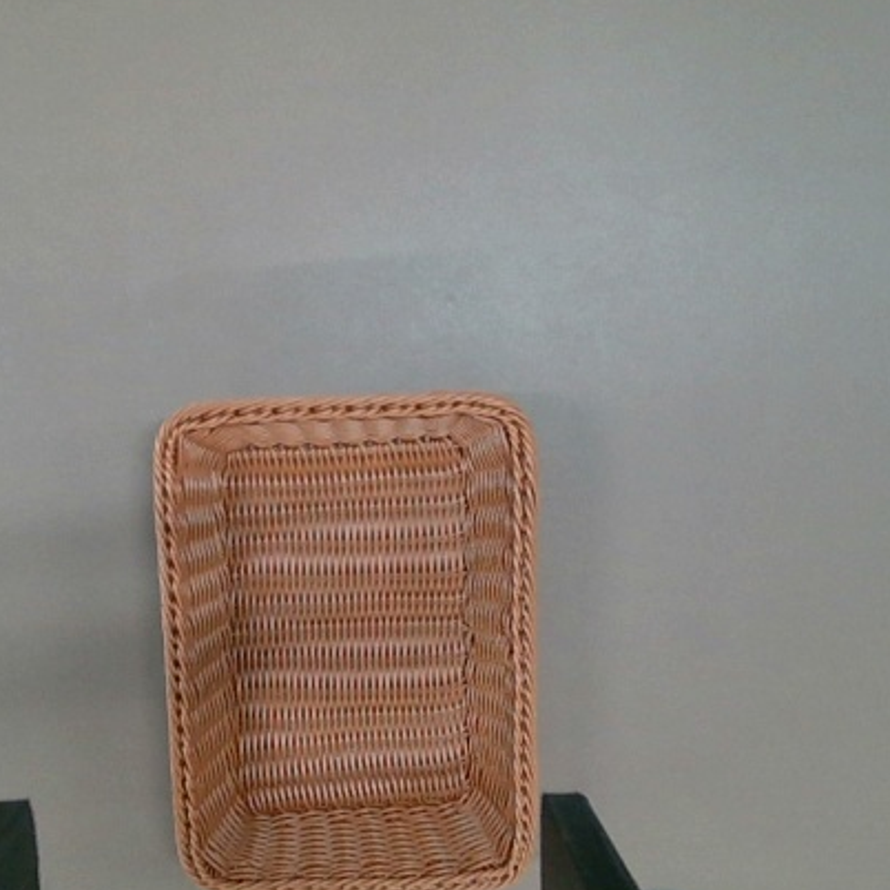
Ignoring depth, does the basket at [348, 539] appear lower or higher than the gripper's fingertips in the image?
Higher.
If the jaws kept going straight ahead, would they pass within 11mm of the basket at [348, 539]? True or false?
False.
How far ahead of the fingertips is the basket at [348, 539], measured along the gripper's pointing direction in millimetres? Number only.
444
